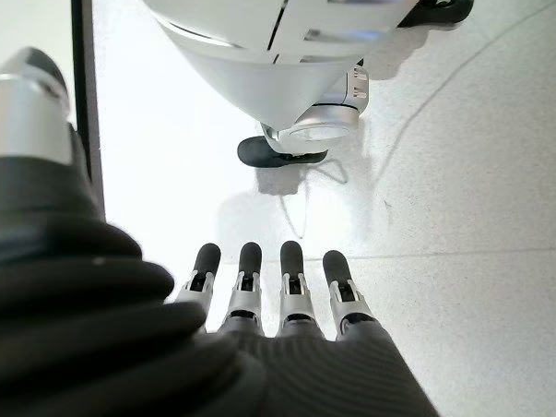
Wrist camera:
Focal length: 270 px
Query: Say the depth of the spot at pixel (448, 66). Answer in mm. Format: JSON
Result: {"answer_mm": 541}
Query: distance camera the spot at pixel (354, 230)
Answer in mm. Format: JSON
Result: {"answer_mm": 562}
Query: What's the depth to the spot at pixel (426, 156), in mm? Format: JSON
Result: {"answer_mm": 549}
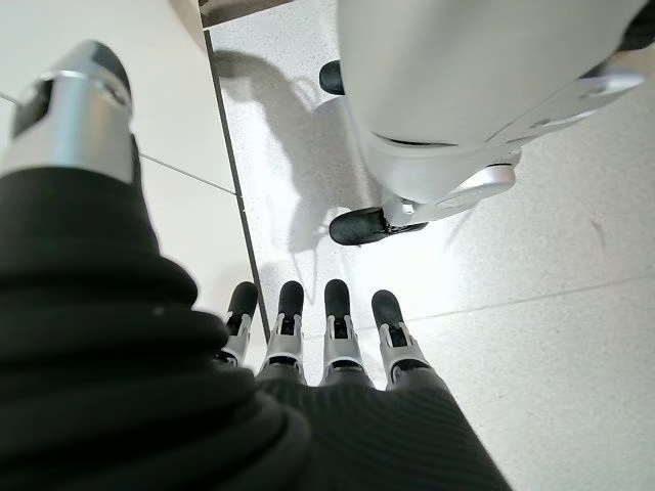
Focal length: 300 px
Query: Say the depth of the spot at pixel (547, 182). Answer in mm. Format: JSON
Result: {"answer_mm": 533}
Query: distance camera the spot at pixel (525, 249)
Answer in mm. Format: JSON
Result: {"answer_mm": 533}
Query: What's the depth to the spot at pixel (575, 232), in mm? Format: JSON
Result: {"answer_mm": 523}
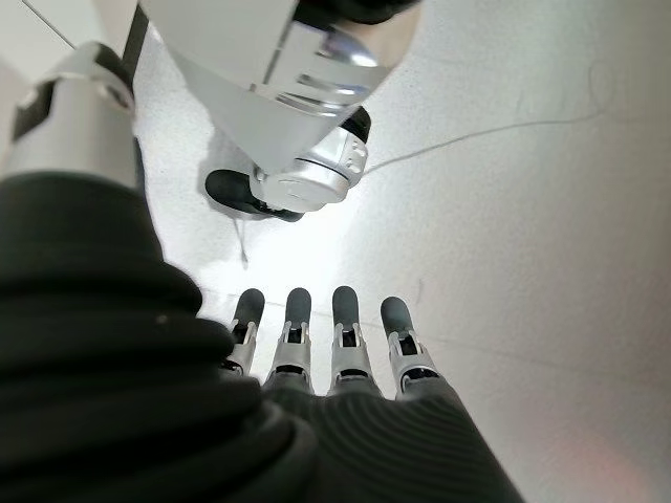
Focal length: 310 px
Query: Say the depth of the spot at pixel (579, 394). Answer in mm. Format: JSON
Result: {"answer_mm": 694}
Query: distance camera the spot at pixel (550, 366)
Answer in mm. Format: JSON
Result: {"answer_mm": 677}
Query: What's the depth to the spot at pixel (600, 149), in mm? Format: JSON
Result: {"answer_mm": 650}
